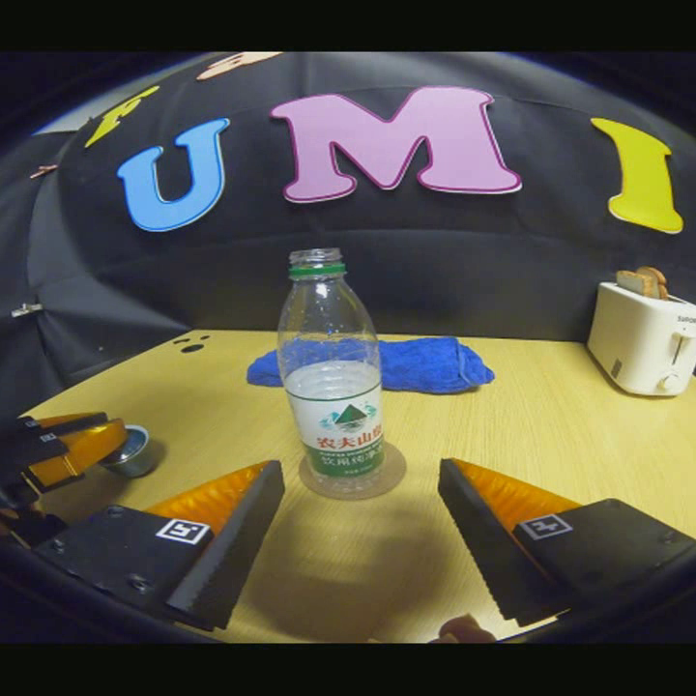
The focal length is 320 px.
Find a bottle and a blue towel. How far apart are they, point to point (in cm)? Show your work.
Bottle: pixel (328, 336), depth: about 18.8 cm
Blue towel: pixel (430, 365), depth: about 46.7 cm
Difference in the image plane: about 13.5 cm
Depth difference = 46.7 - 18.8 = 27.9 cm
Total distance = sqrt(difference in the image plane^2 + depth difference^2) = sqrt(13.5^2 + 27.9^2) = 31.0 cm
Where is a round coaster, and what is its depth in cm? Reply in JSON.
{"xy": [375, 486], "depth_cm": 27.2}
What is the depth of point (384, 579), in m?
0.18
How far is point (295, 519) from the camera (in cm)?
24.4
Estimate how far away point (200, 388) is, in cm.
49.9
